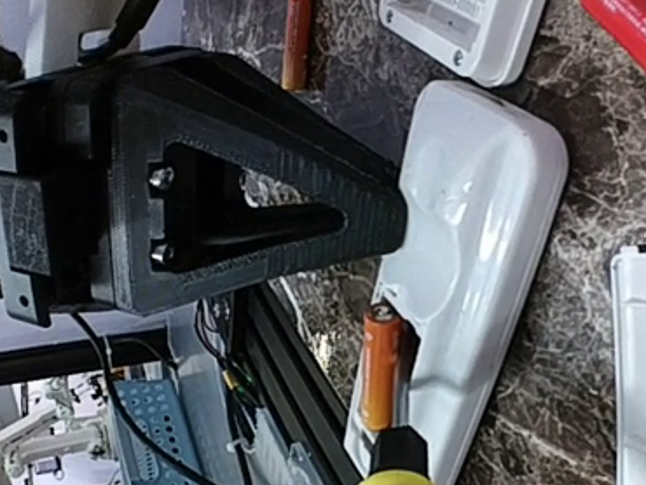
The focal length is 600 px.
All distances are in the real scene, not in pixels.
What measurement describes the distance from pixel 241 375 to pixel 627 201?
12.54 inches

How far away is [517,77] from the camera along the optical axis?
0.135m

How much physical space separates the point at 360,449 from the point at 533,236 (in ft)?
0.333

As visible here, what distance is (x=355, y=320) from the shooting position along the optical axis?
230mm

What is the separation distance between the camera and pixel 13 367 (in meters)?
0.647

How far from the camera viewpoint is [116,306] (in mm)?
163

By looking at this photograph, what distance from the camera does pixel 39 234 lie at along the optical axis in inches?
5.37

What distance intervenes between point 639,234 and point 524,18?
55mm

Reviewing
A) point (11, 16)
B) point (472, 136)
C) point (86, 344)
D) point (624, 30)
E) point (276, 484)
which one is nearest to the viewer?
point (624, 30)

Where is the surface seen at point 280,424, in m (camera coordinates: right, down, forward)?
(-0.026, 0.105, 0.337)

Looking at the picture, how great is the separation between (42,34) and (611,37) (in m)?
0.137

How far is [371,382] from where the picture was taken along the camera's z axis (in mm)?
161

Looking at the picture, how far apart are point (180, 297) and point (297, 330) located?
0.451 feet

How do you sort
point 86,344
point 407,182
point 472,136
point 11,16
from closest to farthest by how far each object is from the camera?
point 472,136 → point 407,182 → point 11,16 → point 86,344

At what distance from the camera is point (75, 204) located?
0.145 m

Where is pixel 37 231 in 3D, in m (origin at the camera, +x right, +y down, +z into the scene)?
(-0.070, -0.004, 0.136)

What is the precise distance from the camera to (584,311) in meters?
0.122

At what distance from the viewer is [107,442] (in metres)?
1.217

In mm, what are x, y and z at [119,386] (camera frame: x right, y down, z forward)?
(-244, 165, 669)

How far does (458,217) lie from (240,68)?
0.088 meters

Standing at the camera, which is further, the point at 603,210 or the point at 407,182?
the point at 407,182

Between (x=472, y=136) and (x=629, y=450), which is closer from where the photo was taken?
(x=629, y=450)

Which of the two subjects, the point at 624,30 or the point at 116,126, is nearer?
the point at 624,30
